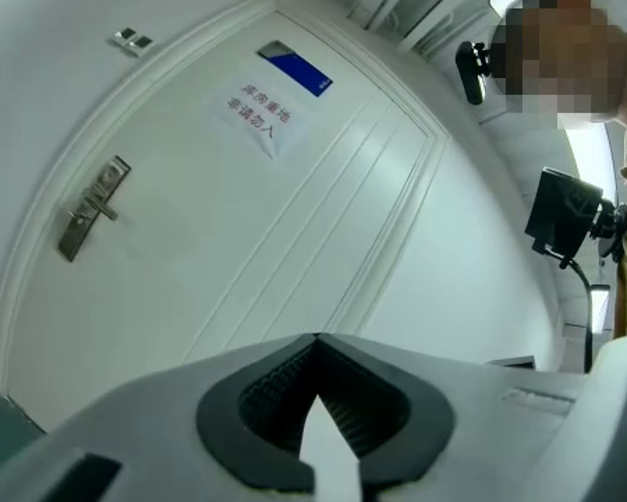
Which is further into the scene, the white door near x=279, y=244 or the spot at pixel x=393, y=265?
the spot at pixel x=393, y=265
Find the real distance, not the image one, between the spot at pixel x=486, y=257 and the white door near x=279, y=244.
1.121 metres
distance the spot at pixel x=179, y=306 and the spot at pixel x=393, y=265
0.690 metres
